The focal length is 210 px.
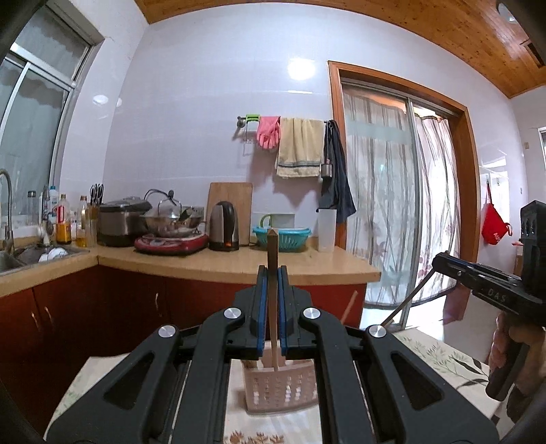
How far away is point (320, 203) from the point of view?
1.145 meters

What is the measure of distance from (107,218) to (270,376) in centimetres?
100.6

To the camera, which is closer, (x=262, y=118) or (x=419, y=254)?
(x=262, y=118)

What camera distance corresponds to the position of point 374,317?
141.7 centimetres

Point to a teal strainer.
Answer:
(281, 237)

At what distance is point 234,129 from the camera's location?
120.5 cm

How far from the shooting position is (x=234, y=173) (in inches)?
47.85

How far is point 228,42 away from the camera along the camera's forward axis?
118.3 cm

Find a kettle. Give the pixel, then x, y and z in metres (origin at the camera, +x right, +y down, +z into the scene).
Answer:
(224, 230), at (-0.222, 0.047, 0.939)

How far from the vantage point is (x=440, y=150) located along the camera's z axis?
1365mm

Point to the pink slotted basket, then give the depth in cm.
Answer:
(283, 389), 27.4 cm

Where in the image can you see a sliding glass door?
(392, 204)

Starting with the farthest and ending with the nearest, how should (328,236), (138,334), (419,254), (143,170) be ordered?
(419,254) → (143,170) → (328,236) → (138,334)

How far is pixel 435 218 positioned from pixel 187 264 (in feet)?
5.894

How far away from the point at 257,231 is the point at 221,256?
21.4cm

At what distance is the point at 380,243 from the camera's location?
4.623 ft

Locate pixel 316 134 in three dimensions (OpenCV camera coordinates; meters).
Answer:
(0.254, -0.498, 1.125)

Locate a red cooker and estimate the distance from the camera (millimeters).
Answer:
(170, 242), 809 millimeters

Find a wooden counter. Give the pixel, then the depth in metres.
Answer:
(238, 263), 0.768 metres

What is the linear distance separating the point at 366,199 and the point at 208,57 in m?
1.606

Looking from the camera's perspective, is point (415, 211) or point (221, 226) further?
point (415, 211)

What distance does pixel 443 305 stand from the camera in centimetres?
138.1

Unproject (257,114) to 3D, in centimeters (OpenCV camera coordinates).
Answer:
(-9.0, -61.9, 112.5)
